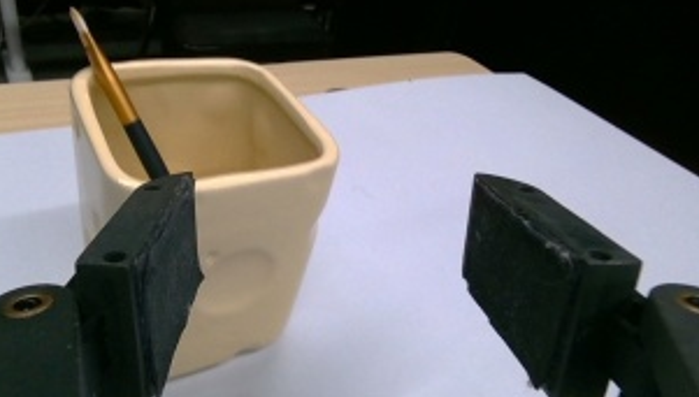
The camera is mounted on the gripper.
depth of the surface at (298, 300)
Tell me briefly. I'd estimate 26.4 centimeters.
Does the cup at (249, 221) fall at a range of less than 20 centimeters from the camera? Yes
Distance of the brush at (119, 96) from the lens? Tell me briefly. 18.2 centimeters or so.
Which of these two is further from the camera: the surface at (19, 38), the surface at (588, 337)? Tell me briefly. The surface at (19, 38) is deeper.
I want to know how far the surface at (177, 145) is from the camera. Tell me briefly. Estimated at 22.0 centimeters.
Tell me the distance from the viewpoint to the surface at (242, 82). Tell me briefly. 21.6 centimeters.
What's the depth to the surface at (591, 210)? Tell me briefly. About 41.4 centimeters.
